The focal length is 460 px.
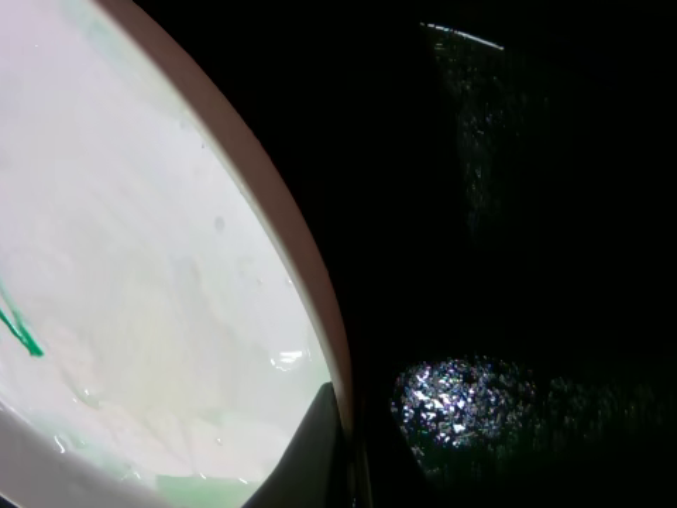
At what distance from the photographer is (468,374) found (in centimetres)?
9.8

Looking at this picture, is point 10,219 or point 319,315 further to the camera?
point 10,219

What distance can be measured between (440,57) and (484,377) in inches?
2.53

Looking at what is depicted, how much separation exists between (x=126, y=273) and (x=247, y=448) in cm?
5.2

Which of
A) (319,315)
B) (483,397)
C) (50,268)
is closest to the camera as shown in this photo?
(319,315)

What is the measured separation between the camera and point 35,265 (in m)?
0.122

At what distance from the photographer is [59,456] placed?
0.149 m

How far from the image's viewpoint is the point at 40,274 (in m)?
0.123

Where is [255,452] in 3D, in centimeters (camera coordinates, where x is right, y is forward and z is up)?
(-2.0, 11.4, -4.9)

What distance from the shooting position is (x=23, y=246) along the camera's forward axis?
0.395ft

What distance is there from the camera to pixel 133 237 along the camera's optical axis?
0.101 meters

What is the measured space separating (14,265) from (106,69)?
7.4cm

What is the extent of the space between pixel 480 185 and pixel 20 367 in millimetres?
151

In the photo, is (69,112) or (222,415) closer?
(69,112)

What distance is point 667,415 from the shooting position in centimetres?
8.4

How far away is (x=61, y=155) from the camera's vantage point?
0.326 feet

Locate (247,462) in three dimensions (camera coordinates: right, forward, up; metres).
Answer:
(-0.023, 0.117, -0.053)

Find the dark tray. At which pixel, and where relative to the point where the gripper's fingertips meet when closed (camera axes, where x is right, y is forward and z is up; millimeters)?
[573,212], offset (40, -16, 42)
